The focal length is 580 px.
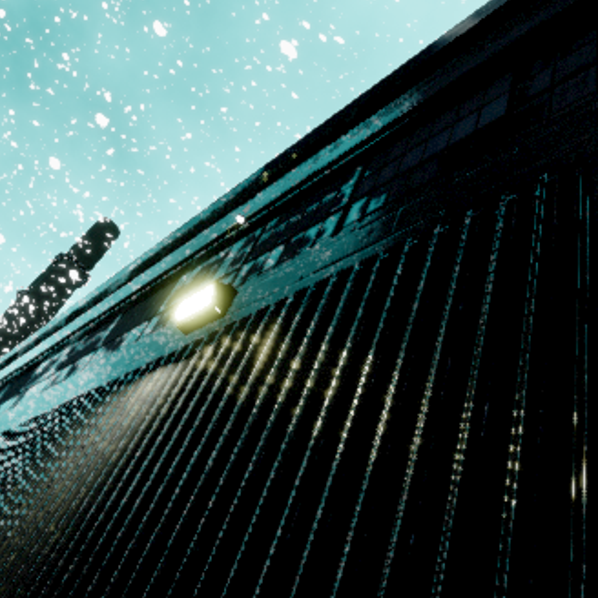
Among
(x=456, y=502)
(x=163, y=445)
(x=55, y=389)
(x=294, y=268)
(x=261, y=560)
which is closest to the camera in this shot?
(x=456, y=502)

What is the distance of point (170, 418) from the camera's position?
3.41 metres

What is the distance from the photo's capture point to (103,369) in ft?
17.7

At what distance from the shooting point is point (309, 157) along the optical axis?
5.87 m

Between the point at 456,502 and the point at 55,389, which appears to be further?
the point at 55,389

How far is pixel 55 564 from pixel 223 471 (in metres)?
1.27

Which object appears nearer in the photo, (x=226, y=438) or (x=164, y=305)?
(x=226, y=438)

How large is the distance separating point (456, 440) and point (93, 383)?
4169mm

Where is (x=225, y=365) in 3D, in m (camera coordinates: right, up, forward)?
(-0.45, -0.40, 3.46)

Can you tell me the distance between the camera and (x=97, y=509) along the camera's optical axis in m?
3.13

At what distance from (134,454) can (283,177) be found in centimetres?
353

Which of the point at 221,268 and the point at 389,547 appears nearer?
the point at 389,547

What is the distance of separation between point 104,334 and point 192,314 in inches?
136

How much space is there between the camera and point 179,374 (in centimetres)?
386

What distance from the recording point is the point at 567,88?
11.6 ft

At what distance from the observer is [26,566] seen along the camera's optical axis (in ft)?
10.5

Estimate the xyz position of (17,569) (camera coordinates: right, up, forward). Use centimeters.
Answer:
(-171, -165, 324)

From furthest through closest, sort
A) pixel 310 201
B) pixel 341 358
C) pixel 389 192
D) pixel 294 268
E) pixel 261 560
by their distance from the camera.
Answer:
1. pixel 310 201
2. pixel 389 192
3. pixel 294 268
4. pixel 341 358
5. pixel 261 560

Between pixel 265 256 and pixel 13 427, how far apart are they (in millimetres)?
3684

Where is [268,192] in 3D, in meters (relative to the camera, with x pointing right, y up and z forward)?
(-0.33, 1.07, 6.01)

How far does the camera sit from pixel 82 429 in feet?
14.5

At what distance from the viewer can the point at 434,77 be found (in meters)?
4.95

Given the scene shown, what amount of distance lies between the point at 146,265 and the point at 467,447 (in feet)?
21.0
